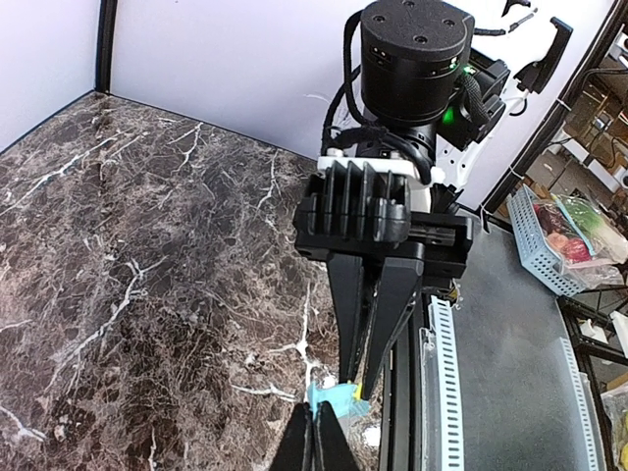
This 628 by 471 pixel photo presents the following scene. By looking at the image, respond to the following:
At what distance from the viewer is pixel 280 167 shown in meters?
0.632

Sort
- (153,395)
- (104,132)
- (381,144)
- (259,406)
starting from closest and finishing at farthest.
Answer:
(381,144)
(153,395)
(259,406)
(104,132)

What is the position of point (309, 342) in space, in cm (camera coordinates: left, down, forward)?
(-0.5, 12.9, 39.7)

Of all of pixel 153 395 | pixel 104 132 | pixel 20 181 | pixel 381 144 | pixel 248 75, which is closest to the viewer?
pixel 381 144

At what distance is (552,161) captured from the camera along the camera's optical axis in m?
3.390

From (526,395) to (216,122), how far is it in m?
0.838

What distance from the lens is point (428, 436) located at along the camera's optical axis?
347 millimetres

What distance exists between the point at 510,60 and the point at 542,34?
106 millimetres

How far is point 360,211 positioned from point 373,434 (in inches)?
13.37

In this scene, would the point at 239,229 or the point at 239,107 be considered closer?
the point at 239,229

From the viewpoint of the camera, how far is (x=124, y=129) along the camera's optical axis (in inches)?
22.15

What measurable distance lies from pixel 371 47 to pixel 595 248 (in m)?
0.749

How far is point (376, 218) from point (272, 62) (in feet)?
2.099

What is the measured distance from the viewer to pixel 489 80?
21.5cm

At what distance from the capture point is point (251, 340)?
374 mm

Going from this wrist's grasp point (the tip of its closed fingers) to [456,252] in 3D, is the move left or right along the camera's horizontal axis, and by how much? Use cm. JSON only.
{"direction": "right", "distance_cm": 8.0}

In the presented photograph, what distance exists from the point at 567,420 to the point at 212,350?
61.7 cm

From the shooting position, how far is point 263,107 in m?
0.694

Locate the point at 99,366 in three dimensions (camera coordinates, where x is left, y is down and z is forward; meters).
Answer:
(0.215, 0.135, 0.288)

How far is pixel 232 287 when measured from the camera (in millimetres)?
415

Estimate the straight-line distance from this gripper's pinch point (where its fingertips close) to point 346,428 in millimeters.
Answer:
292

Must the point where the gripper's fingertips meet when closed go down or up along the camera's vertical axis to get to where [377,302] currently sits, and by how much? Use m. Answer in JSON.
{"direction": "up", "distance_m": 0.021}

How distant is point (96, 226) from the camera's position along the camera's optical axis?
1.318 ft

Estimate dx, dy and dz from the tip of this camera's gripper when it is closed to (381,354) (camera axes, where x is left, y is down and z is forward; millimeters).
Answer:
(-36, 6, 71)

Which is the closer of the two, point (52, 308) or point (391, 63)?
point (391, 63)

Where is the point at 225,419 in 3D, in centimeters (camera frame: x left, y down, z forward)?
(8.2, 18.5, 30.1)

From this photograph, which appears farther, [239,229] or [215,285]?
[239,229]
